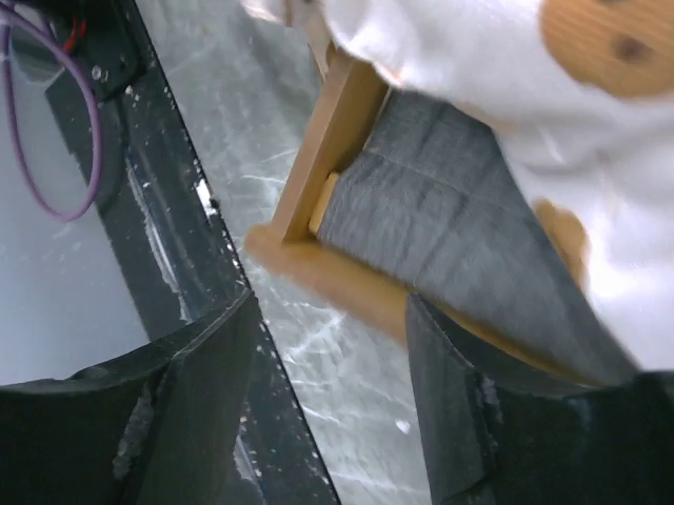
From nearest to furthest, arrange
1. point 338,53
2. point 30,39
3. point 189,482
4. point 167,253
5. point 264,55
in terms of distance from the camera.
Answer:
point 189,482, point 338,53, point 264,55, point 167,253, point 30,39

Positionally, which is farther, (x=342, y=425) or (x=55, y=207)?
(x=55, y=207)

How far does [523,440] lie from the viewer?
2.04 inches

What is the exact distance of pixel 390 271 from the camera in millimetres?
187

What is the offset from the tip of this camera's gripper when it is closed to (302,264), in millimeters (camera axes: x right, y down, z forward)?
(-14, -12, 36)

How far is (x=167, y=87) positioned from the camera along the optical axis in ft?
1.086

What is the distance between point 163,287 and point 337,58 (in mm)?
257

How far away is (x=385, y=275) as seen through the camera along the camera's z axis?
188 mm

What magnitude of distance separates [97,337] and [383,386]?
11.03 inches

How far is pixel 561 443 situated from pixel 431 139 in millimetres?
153

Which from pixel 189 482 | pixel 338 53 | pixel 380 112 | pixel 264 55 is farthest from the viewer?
pixel 264 55

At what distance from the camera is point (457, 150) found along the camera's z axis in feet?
0.578

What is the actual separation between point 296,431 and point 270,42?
0.290 m

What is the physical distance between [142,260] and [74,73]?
6.67 inches

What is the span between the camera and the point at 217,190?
1.061 feet

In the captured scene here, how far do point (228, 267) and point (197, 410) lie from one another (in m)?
0.246

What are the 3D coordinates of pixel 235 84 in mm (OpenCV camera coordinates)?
(-82, -124, 307)

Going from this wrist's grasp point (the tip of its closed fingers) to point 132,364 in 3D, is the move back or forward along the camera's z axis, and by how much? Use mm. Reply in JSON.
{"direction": "back", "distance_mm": 67}

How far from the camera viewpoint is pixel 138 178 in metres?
0.349

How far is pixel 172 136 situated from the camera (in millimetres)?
333

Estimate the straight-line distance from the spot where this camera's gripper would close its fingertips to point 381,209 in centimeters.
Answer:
5.7

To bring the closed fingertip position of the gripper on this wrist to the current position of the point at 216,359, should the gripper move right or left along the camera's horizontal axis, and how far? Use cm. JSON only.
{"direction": "left", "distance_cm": 2.6}

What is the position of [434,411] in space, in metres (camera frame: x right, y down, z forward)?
(0.021, 0.038, 0.097)

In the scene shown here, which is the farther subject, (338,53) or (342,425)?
(342,425)

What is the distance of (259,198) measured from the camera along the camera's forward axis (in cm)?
31.0

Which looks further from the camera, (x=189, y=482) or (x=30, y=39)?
(x=30, y=39)

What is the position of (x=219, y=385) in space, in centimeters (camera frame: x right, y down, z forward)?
(-3.1, 3.4, 10.2)
